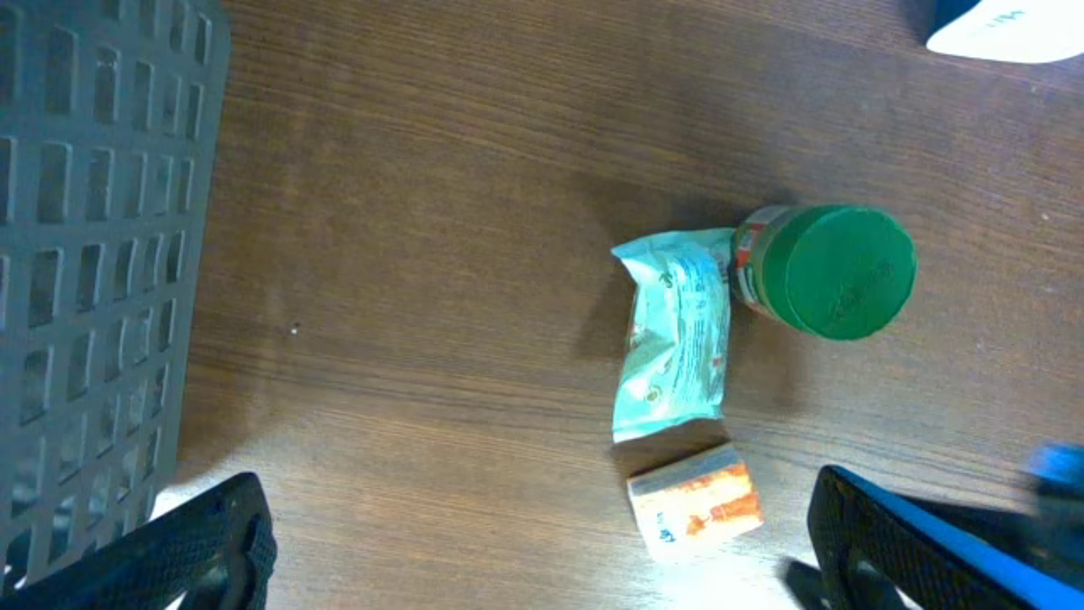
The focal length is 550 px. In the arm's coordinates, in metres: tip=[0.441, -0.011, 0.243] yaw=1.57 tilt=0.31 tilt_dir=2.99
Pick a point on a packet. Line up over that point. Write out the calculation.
Packet: pixel (674, 261)
Where the gripper would land: (523, 300)
Offset right in the image ≈ 0.081 m
Offset up in the image ≈ 0.028 m
Image right, in the arm's axes = (cos(yaw), sin(yaw)) = (cos(1.57), sin(1.57)) = (0.001, 1.000)
Image up, in the arm's axes = (-sin(yaw), cos(yaw)) = (-1.000, 0.001)
Move = offset right · image right + offset up · image up = 0.081 · (0.001, 1.000) + 0.028 · (-1.000, 0.001) = (-0.028, 0.081) m
New position = tip + move = (0.441, -0.011) + (-0.028, 0.081) = (0.413, 0.070) m
Length of the move = √((-0.028)² + 0.081²) = 0.086 m
Lined up before the move (within 0.02 m)? 0.086 ≥ 0.02, so no
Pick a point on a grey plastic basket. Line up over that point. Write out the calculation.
Grey plastic basket: pixel (110, 61)
Where the gripper would land: (523, 300)
Offset right in the image ≈ -0.163 m
Offset up in the image ≈ 0.109 m
Image right, in the arm's axes = (cos(yaw), sin(yaw)) = (cos(1.57), sin(1.57)) = (0.001, 1.000)
Image up, in the arm's axes = (-sin(yaw), cos(yaw)) = (-1.000, 0.001)
Move = offset right · image right + offset up · image up = -0.163 · (0.001, 1.000) + 0.109 · (-1.000, 0.001) = (-0.109, -0.163) m
New position = tip + move = (0.441, -0.011) + (-0.109, -0.163) = (0.332, -0.174) m
Length of the move = √((-0.109)² + (-0.163)²) = 0.196 m
Lined up before the move (within 0.02 m)? 0.196 ≥ 0.02, so no
